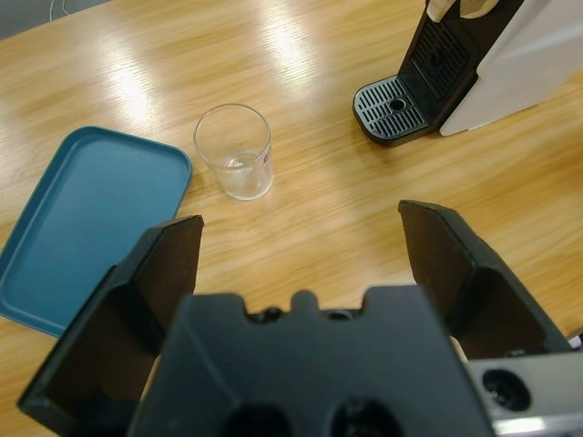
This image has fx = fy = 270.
Input: How much distance separates the camera from the coffee machine located at (x=492, y=55), in millimetres? Leave out the unit.
Output: 229
Input: What is the Euclidean distance between the grated drip tray located at (x=392, y=108) and the coffee machine located at (x=492, y=55), in millimetres? Leave out the unit.
Output: 119
Input: What's the distance to pixel (x=496, y=73) from the camera position, in millimetres? Leave out the unit.
Output: 252
Input: What's the distance from my viewpoint to the grated drip tray located at (x=392, y=108), in millimetres? Leave out the unit.
Output: 336
Input: need distance the teal tray located at (x=86, y=223) to pixel (x=302, y=398)
Give it in millimetres. Leave out the unit.
Output: 373
Input: Which is closer to where the photo was taken from, the teal tray located at (x=86, y=223) or pixel (x=16, y=56)?
Output: teal tray located at (x=86, y=223)
Input: Could you estimate how far pixel (x=204, y=35) is from the camera, in millimetres? Leave out the unit.
Output: 393
